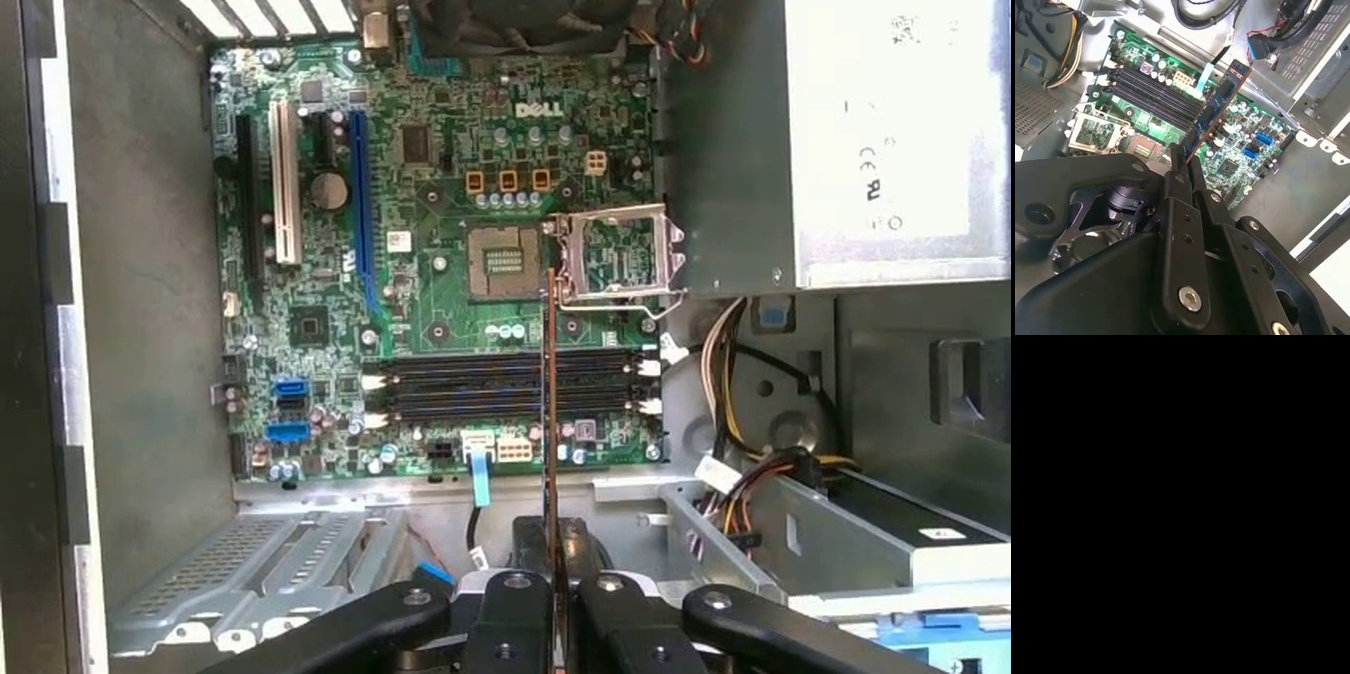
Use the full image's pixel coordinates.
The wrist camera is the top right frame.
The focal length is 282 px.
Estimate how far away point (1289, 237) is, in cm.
29.0
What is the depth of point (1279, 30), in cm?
26.1
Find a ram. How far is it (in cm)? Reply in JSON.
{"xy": [1216, 103], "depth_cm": 14.7}
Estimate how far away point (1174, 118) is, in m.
0.336
